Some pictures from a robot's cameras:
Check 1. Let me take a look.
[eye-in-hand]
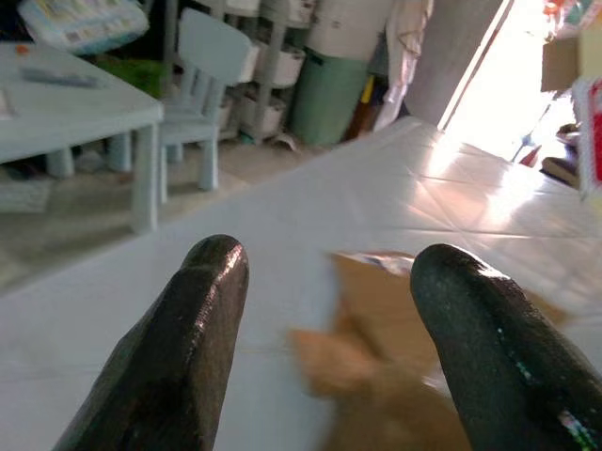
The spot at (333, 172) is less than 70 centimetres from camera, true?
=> yep
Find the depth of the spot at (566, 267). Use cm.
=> 35.7 centimetres
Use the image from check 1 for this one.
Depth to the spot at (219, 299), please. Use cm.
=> 7.5 centimetres
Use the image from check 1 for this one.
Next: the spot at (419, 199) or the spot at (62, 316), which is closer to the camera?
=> the spot at (62, 316)
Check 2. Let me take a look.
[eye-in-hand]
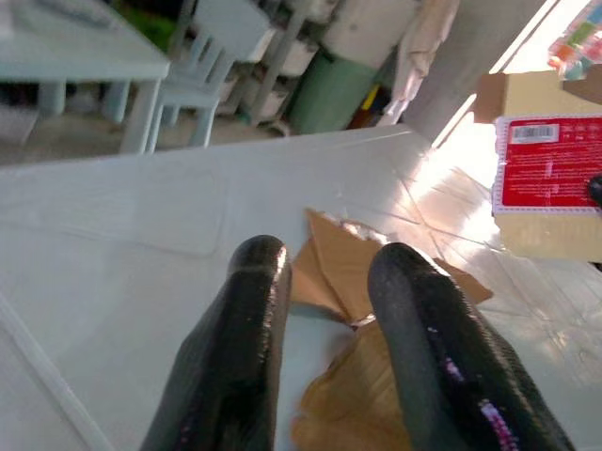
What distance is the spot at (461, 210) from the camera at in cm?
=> 48.4 centimetres
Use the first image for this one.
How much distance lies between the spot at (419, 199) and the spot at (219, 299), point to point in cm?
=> 34.0 centimetres
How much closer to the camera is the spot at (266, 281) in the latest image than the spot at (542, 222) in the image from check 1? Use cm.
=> 36.2 centimetres
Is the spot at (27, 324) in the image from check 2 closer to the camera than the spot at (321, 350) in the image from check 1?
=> yep
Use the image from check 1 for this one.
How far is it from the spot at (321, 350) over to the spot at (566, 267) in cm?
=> 30.4 centimetres
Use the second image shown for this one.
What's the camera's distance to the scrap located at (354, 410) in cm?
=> 16.6 centimetres
